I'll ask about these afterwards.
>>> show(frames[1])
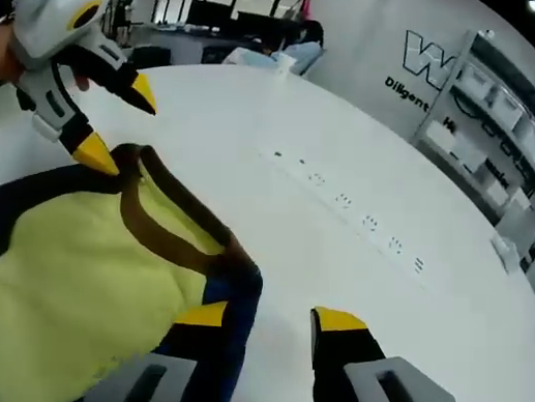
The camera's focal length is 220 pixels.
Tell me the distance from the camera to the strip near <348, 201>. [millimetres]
about 255 mm
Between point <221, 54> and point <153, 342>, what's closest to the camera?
point <153, 342>
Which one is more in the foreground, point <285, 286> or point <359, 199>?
point <285, 286>
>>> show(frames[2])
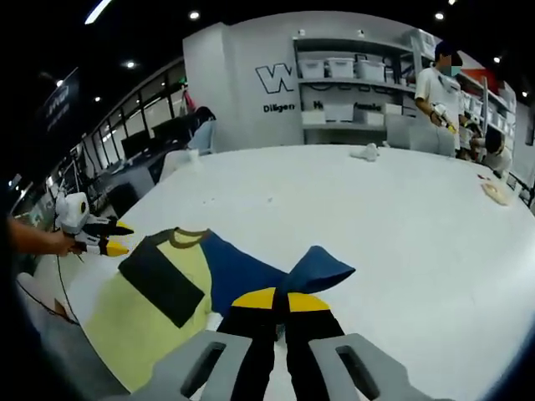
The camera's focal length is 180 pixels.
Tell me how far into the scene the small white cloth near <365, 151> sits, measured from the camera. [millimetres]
about 714 mm
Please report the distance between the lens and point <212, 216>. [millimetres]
about 492 mm
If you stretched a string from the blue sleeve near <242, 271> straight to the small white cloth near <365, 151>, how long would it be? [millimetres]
about 727 mm
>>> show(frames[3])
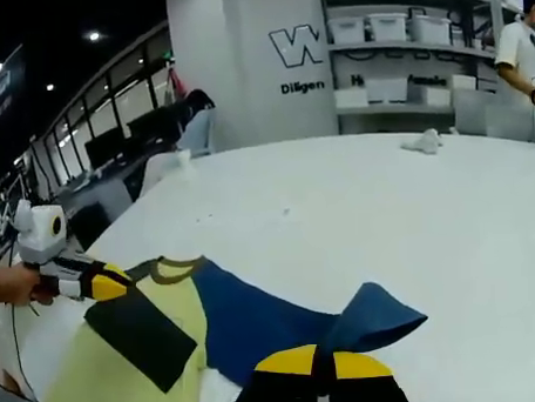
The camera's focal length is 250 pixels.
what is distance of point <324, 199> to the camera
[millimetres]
about 540 mm
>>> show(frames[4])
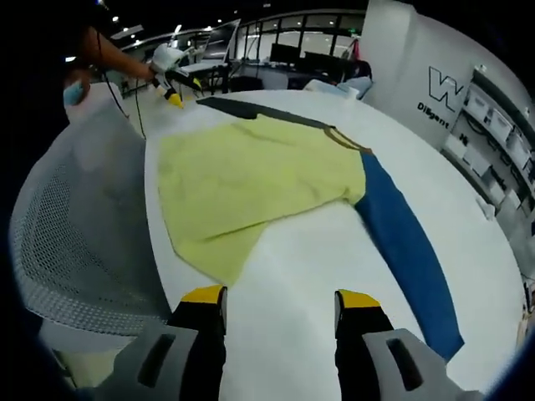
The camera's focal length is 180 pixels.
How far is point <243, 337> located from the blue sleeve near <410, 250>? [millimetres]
about 243 mm
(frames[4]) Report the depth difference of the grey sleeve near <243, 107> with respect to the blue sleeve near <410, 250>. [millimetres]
about 274 mm
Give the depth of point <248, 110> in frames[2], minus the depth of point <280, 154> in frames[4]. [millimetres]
2059 mm
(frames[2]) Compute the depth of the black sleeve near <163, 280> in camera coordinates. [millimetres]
about 306 mm
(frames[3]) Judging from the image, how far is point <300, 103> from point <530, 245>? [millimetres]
about 2553 mm
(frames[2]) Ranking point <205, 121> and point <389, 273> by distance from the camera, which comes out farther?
point <205, 121>
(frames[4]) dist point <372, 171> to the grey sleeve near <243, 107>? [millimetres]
about 413 mm
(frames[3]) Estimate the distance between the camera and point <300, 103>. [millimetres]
about 2527 mm
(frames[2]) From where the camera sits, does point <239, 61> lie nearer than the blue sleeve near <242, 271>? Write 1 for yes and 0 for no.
0
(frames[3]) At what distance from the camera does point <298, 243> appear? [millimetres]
about 423 mm
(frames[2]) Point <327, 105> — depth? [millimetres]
about 1853 mm
